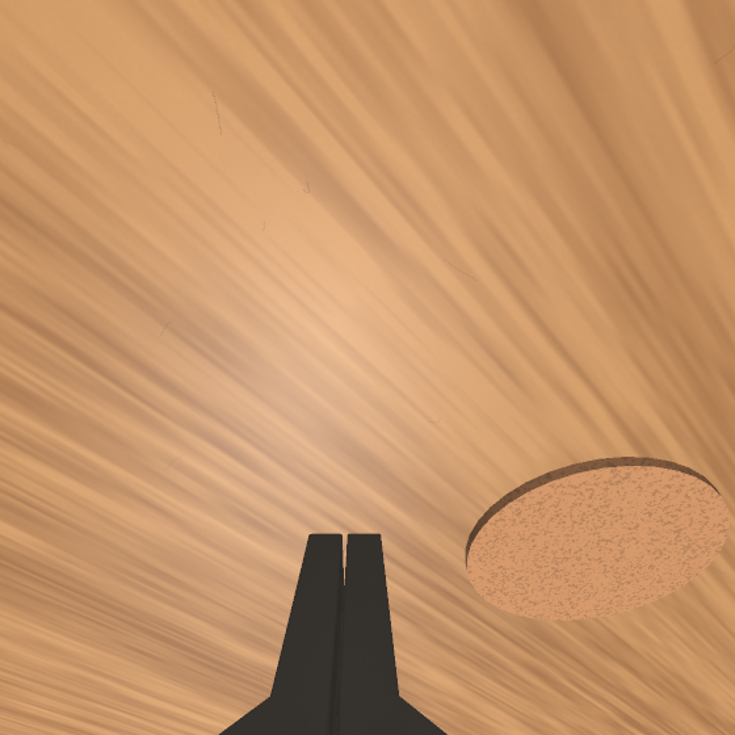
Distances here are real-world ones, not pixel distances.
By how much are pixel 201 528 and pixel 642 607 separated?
188 millimetres

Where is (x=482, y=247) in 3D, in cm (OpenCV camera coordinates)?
(2.8, -3.0, 14.2)

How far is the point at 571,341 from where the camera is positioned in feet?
0.527

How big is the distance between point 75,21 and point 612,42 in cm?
10.5

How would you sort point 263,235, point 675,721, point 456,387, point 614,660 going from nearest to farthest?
point 263,235, point 456,387, point 614,660, point 675,721

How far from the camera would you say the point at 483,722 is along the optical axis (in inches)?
12.50

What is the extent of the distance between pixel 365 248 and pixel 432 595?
158 mm

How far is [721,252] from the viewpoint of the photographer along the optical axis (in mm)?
145

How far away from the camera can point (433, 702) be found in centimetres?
30.0

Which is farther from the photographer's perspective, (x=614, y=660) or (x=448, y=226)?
(x=614, y=660)

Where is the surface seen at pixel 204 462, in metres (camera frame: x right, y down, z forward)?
(-0.052, 0.031, 0.185)

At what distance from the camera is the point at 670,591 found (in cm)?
23.4

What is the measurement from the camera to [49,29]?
11.1cm

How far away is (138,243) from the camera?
13.9 centimetres

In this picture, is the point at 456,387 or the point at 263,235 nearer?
the point at 263,235

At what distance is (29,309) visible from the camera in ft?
0.488

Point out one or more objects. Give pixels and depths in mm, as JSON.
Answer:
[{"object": "coaster", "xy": [596, 538], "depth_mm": 210}]

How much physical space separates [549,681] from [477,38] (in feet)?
0.956
